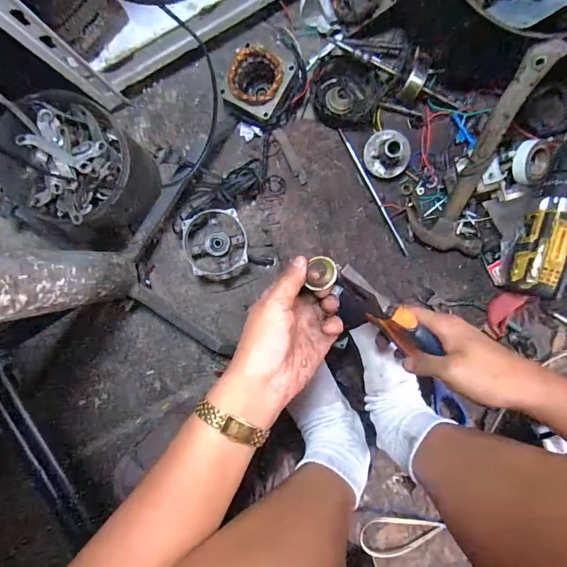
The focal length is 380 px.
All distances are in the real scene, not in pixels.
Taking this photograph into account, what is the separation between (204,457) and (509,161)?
18.48 inches

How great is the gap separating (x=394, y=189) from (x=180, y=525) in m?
0.435

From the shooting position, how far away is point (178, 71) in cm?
51.6

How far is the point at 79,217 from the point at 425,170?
0.420 metres

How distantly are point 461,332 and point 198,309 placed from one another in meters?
0.350

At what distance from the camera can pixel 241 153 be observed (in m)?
0.532

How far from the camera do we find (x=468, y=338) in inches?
12.62

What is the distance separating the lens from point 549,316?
0.514 metres

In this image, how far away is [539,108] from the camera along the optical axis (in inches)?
19.42

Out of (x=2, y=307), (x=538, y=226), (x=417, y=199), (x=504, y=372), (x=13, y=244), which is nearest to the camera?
(x=2, y=307)

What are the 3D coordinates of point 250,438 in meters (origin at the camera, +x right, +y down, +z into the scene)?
(-0.024, 0.113, 0.280)

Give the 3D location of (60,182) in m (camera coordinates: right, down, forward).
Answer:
(-0.230, -0.104, 0.396)

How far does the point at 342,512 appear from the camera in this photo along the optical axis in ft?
1.088

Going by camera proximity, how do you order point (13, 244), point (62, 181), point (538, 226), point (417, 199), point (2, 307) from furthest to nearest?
point (13, 244) → point (417, 199) → point (538, 226) → point (62, 181) → point (2, 307)

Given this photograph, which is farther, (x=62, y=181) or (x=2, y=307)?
(x=62, y=181)

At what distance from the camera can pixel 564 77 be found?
46.7 cm

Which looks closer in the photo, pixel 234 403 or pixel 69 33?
pixel 234 403

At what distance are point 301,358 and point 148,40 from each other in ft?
1.346

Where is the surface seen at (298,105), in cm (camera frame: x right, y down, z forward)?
(2.1, -24.0, 52.1)

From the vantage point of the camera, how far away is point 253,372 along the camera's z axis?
281mm

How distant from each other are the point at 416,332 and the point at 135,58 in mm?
446

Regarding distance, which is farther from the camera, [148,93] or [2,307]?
[148,93]

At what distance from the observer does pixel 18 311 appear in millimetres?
296
